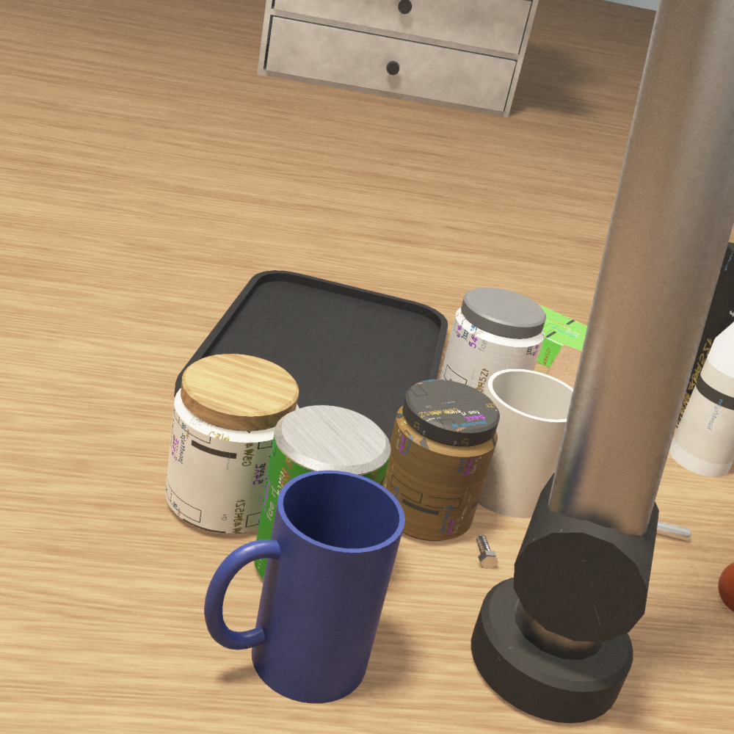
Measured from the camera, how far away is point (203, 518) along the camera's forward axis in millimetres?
627

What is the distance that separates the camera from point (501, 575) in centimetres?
65.7

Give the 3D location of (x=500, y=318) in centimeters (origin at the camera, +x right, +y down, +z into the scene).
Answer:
(11.7, -4.3, 80.4)

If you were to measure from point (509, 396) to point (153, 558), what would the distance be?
311 millimetres

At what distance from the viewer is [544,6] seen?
13.267 feet

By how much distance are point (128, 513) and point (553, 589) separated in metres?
0.299

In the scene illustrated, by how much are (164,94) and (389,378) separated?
964 mm

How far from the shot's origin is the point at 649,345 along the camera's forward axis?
45.1 cm

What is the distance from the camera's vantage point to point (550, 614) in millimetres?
522

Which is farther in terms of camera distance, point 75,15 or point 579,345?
point 75,15

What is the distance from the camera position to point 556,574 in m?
0.510

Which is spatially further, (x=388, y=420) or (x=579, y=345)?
(x=579, y=345)

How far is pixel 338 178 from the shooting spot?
138.1 cm

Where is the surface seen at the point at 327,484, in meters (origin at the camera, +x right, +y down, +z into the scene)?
(-0.023, 0.069, 0.535)

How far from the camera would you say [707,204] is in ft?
1.375

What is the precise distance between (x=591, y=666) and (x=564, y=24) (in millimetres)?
3485

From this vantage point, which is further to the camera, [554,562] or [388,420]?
[388,420]

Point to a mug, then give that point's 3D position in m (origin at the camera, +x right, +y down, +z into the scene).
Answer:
[315,585], at (-0.027, 0.115, 0.486)

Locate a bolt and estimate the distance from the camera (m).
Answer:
(486, 553), 0.656 m
